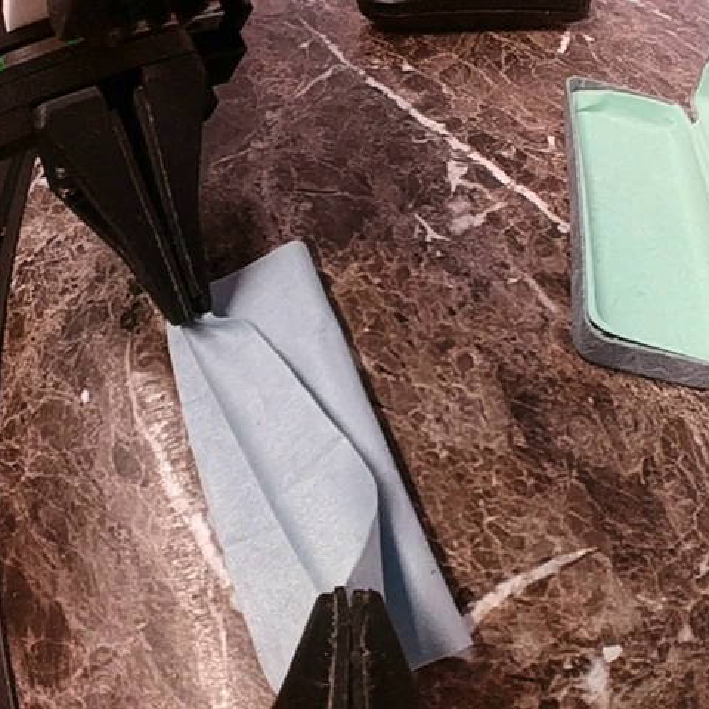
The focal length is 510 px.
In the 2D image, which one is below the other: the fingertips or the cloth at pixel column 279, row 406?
The fingertips

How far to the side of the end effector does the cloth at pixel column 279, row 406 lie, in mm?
Left 20 mm

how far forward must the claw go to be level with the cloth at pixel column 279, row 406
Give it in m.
About 0.065 m

